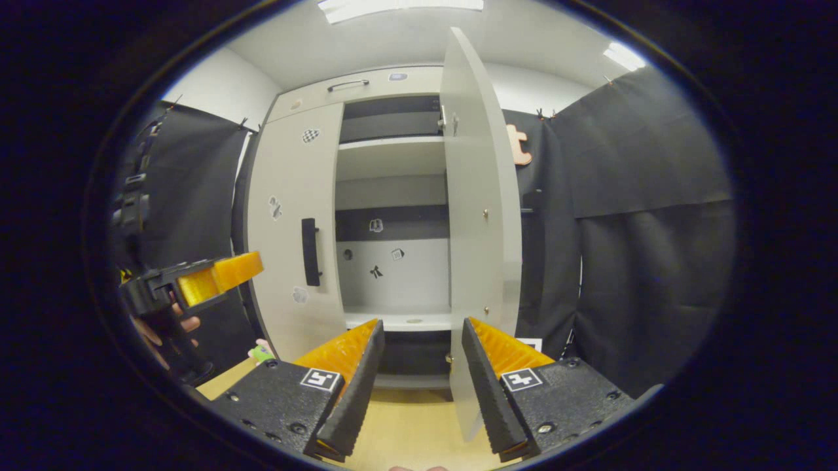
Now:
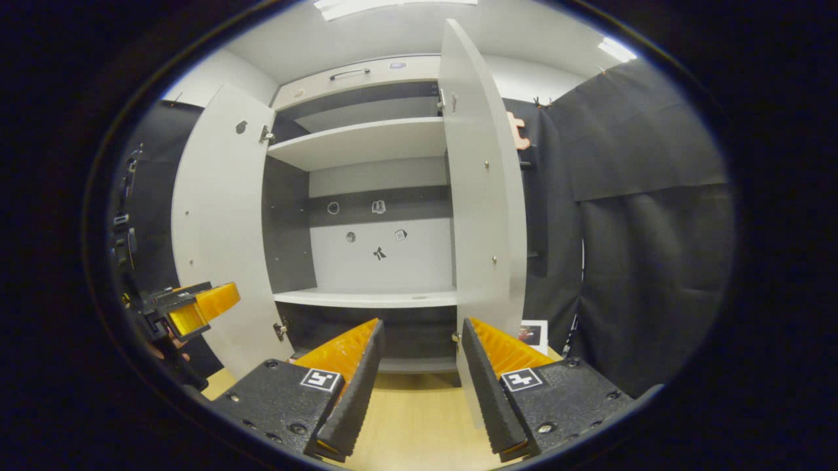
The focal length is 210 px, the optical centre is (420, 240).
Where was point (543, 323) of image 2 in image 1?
[538, 341]
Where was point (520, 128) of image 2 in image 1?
[522, 142]
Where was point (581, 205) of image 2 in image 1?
[581, 222]
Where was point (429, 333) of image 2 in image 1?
[424, 351]
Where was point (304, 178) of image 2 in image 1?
hidden
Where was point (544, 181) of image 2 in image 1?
[544, 197]
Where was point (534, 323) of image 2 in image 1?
[528, 341]
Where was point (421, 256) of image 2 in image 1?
[418, 276]
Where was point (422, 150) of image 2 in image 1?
[421, 167]
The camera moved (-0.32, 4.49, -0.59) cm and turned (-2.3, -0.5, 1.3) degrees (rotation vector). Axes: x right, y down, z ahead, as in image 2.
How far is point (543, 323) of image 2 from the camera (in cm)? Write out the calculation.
Match in image 1: (538, 341)
Lens distortion: too large to triangulate
Estimated depth ≈ 59.5 cm
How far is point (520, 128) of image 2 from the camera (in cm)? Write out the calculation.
Match in image 1: (522, 142)
Lens distortion: too large to triangulate
Estimated depth ≈ 88.1 cm
